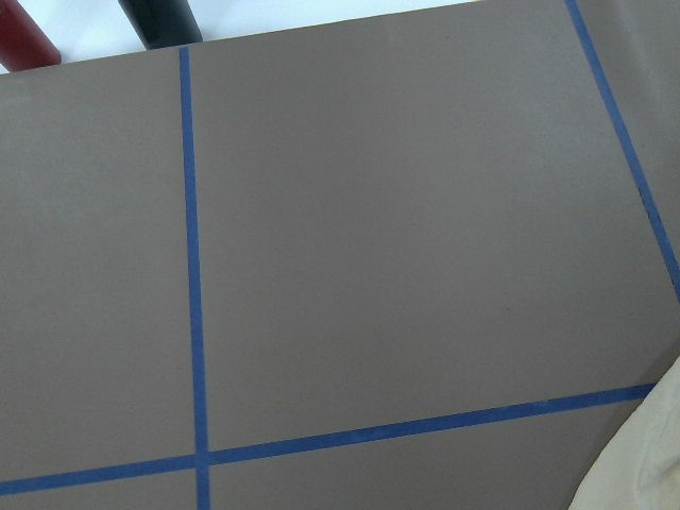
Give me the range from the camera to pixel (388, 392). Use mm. Somewhere near 391 mm.
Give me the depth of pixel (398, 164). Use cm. Estimated at 45.4 cm.
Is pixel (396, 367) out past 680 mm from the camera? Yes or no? No
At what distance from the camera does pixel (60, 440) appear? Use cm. The camera is 38.9 cm from pixel (60, 440).
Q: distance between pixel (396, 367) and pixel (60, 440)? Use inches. I'd say 10.7 in.
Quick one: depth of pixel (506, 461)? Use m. Pixel (506, 461) sits about 0.371 m away.
